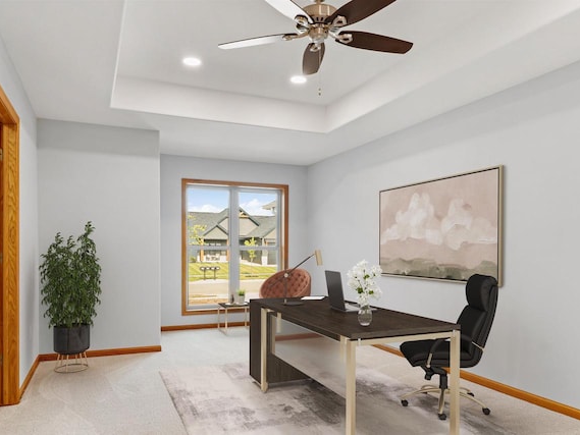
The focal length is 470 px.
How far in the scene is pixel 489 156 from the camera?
4225 mm

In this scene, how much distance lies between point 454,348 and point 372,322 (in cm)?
54

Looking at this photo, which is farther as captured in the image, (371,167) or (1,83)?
(371,167)

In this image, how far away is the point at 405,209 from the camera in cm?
526

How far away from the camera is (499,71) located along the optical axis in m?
3.66

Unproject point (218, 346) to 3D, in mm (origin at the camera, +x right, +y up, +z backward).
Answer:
(-888, -1611, -5847)

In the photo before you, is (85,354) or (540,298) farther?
(85,354)

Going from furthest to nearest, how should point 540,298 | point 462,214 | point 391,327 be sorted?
1. point 462,214
2. point 540,298
3. point 391,327

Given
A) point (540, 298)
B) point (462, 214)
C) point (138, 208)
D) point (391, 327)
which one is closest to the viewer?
point (391, 327)

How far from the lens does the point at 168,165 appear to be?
6983mm

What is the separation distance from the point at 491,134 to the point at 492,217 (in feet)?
2.44

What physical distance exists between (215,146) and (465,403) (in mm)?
4300

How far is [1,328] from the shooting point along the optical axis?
3.71 m

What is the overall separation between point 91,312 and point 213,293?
108 inches

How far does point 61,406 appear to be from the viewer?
3.70 meters

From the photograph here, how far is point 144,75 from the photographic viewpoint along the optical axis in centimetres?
464

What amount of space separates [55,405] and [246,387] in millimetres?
1522

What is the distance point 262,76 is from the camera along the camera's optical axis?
184 inches

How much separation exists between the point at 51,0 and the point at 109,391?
3.08 meters

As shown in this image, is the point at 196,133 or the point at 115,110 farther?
the point at 196,133

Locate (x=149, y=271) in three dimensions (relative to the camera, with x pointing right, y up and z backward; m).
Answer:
(-1.65, -0.64, -5.53)

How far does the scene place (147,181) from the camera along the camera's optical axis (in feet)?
18.2

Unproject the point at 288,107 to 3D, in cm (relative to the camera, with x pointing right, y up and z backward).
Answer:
(-1, 128, -545)
